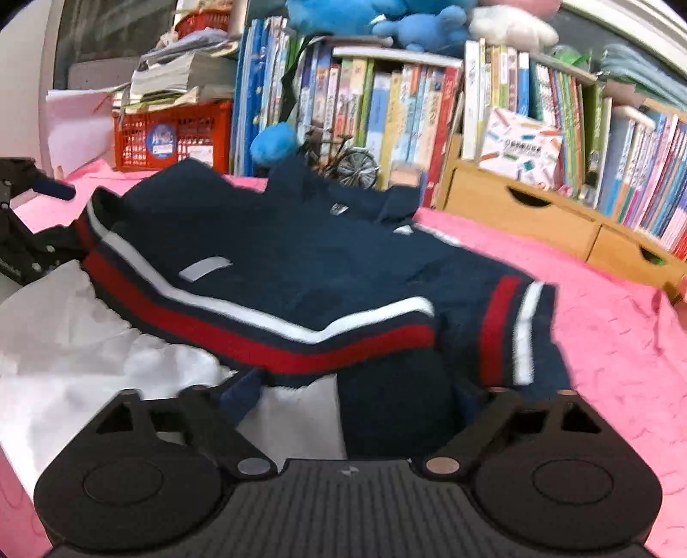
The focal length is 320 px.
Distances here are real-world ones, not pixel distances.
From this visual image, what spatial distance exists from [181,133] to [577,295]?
67.9cm

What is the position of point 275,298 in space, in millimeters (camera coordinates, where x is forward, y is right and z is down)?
(199, -46, 0)

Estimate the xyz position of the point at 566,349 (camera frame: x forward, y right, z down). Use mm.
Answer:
(229, 185, 43)

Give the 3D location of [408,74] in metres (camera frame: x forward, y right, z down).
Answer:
(0.391, 0.086, -0.330)

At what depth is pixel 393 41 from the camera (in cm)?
37.7

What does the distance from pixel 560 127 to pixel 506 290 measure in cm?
37.9

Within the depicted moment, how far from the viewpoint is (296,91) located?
43.4cm

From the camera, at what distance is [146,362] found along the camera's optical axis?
13.3cm

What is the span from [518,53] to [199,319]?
53.9 cm

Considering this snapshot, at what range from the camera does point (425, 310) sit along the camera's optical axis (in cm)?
17.2

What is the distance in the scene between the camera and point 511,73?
0.35 m

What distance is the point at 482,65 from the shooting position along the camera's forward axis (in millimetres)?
365

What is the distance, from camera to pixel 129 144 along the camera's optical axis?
54.0 centimetres

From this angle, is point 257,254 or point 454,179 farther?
point 454,179

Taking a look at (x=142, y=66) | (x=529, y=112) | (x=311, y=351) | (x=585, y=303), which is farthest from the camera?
(x=142, y=66)

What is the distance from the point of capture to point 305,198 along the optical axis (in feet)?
1.13

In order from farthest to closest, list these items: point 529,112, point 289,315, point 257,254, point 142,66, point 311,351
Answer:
point 142,66, point 529,112, point 257,254, point 289,315, point 311,351

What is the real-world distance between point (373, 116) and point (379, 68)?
8.4 centimetres

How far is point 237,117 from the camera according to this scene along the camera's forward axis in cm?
45.6

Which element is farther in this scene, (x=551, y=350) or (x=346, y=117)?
(x=346, y=117)

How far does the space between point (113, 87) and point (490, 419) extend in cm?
86.4
